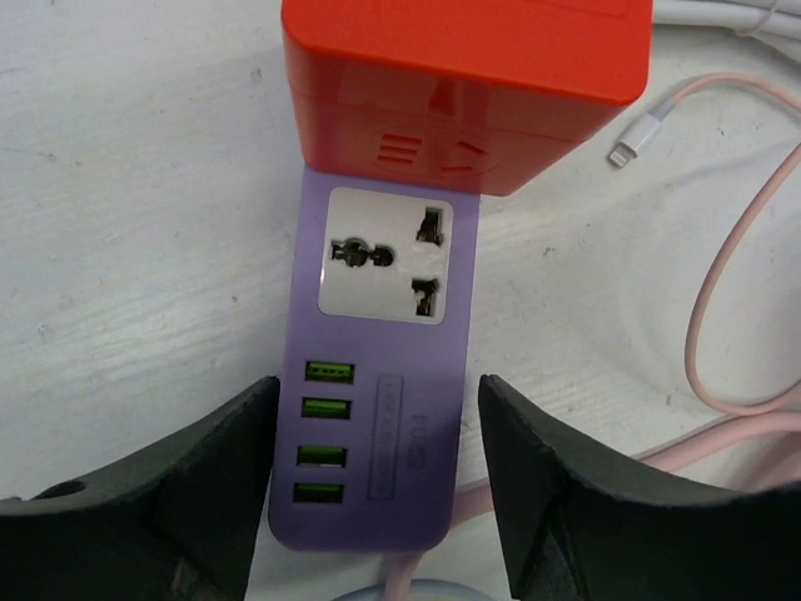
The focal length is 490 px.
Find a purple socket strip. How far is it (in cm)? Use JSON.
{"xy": [388, 501], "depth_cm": 12.8}
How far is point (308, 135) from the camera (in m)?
0.106
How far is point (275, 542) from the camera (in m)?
0.149
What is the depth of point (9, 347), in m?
0.139
